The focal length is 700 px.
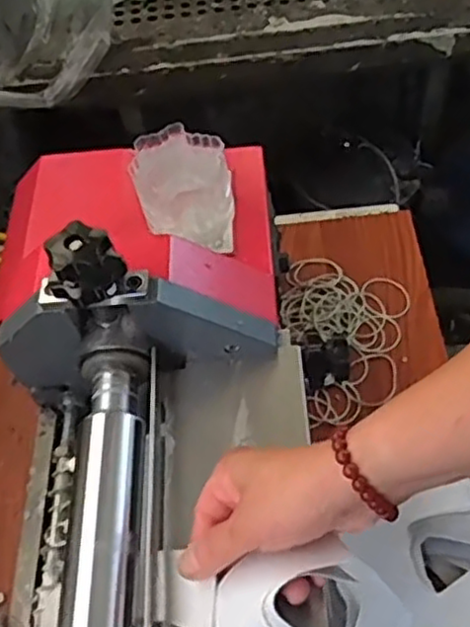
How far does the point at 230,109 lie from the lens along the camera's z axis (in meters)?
1.467

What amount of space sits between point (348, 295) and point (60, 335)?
0.363 m

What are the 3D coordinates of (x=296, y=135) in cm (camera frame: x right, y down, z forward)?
(13.4, -38.6, 147.7)

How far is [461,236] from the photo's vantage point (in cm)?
118.5

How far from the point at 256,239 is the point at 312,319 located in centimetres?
19.0

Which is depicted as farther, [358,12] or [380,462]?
[358,12]

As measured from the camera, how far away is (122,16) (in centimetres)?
94.4

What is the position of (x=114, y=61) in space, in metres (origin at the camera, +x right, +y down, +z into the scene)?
(-0.158, -0.329, 0.900)

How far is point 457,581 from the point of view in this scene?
59.5 centimetres

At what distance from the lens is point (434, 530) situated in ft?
1.957

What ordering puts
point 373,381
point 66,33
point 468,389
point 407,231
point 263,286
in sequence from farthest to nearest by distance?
point 66,33 > point 407,231 > point 373,381 > point 263,286 > point 468,389

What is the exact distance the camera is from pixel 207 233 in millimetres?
585

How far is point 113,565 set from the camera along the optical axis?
43.0cm

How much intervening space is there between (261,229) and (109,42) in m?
0.445

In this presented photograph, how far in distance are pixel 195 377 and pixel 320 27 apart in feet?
1.834

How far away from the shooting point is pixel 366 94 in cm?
137.2

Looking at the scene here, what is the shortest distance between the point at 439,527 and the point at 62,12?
2.417ft

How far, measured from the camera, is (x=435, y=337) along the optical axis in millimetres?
717

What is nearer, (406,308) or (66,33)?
(406,308)

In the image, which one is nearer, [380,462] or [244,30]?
[380,462]

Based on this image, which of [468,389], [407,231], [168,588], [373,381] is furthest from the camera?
[407,231]

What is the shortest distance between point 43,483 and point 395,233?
0.463 metres

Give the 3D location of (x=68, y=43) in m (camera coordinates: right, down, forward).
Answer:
(-0.211, -0.343, 0.879)
